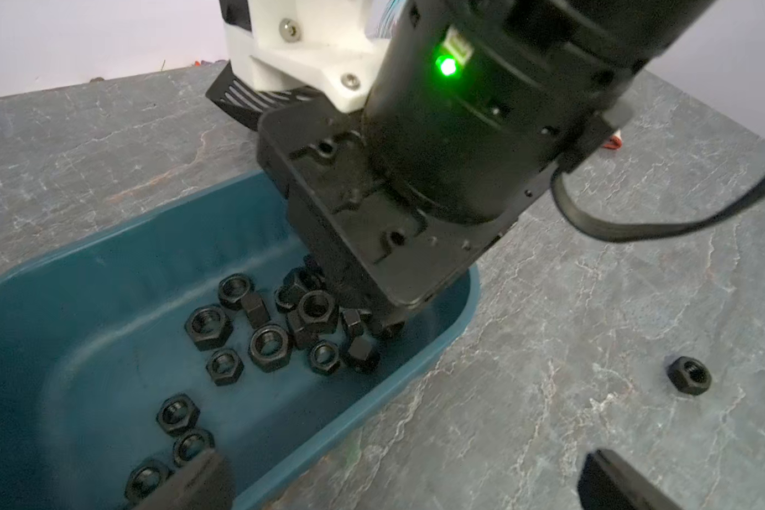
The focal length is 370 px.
Question: Tell me the gap between the fingertips and the black nut seen at [268, 347]. Report lengths in centimeters.
Answer: 16.8 cm

Question: how much distance between gripper fingers and the shallow teal-blue plastic storage box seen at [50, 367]
Report lengths in centimeters.
Answer: 23.3 cm

